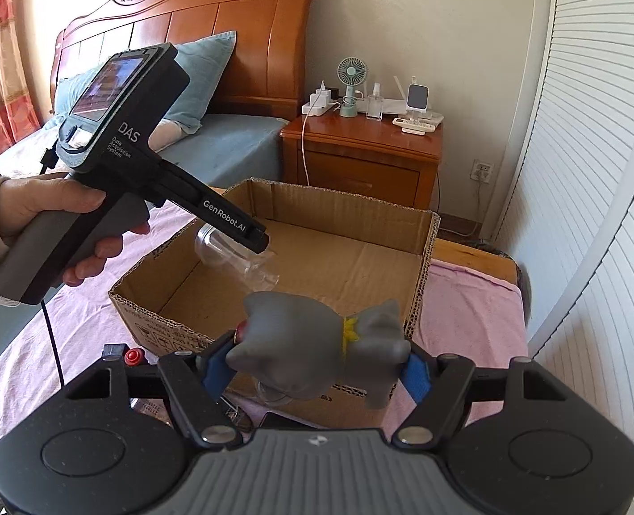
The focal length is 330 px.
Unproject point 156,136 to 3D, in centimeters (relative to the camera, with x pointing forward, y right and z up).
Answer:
(86.1, -47.7, 36.0)

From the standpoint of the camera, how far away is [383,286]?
359 millimetres

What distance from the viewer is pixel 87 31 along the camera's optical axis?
119.0cm

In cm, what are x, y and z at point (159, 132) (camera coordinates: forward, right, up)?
(87.2, -47.3, 37.5)

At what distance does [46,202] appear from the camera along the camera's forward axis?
0.463 ft

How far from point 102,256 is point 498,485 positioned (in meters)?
0.227

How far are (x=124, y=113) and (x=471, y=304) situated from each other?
1.221ft

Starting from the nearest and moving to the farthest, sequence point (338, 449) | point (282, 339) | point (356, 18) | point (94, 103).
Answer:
point (338, 449) < point (282, 339) < point (94, 103) < point (356, 18)

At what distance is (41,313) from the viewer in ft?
1.069

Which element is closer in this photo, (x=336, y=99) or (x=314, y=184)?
(x=314, y=184)

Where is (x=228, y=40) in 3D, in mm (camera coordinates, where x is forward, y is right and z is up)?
(997, -323, 790)

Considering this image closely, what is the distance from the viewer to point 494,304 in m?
0.350

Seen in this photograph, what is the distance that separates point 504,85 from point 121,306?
129.1 cm

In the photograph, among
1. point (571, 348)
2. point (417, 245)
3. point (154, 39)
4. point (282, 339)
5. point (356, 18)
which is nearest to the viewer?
point (282, 339)

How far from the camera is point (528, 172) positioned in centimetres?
95.9

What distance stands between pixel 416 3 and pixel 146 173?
1198 mm

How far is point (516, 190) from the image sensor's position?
1.071 metres

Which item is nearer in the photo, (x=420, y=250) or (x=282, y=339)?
(x=282, y=339)

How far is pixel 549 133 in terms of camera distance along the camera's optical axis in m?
0.785

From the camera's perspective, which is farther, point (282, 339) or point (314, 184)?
point (314, 184)

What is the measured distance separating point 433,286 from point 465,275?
2.09 inches

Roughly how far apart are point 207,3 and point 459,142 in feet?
3.746

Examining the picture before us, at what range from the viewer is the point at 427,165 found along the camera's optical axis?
2.846ft
